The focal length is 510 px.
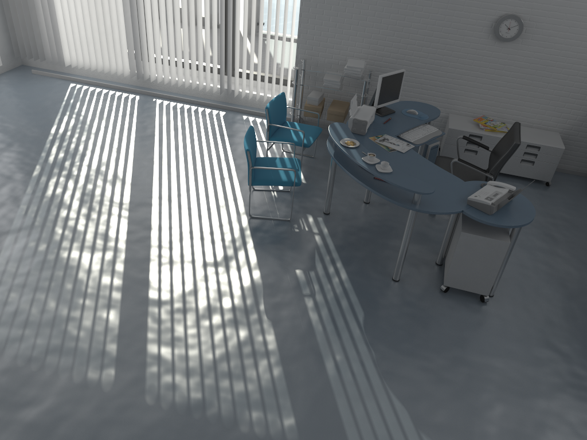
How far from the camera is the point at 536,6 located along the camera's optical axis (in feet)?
17.1

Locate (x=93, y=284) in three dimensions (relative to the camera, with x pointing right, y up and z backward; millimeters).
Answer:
(-1521, -491, -3871)

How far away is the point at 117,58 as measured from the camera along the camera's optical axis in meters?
6.87

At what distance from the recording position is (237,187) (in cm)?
518

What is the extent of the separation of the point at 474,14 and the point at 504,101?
1038 millimetres

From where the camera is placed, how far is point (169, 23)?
253 inches

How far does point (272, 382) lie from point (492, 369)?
1.52 m

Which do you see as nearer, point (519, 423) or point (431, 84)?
point (519, 423)

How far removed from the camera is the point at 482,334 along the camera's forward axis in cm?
377

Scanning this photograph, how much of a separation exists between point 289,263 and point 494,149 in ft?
7.50

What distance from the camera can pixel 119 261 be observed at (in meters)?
4.11

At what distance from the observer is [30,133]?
5767mm

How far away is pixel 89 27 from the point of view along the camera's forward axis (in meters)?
6.78

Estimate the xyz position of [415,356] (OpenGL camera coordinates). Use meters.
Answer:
(0.85, -0.95, -3.55)

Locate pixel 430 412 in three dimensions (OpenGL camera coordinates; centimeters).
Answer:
(86, -121, -319)

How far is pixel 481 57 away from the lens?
5607 millimetres

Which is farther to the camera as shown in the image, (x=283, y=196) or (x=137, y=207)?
(x=283, y=196)

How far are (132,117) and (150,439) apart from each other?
443cm

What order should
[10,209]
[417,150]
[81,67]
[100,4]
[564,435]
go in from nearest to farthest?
[564,435] → [10,209] → [417,150] → [100,4] → [81,67]

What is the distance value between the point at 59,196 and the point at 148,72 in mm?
2817

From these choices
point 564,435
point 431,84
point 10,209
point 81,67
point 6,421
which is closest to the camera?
point 6,421

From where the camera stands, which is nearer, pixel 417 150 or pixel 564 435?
pixel 564 435

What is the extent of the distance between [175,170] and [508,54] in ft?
12.5
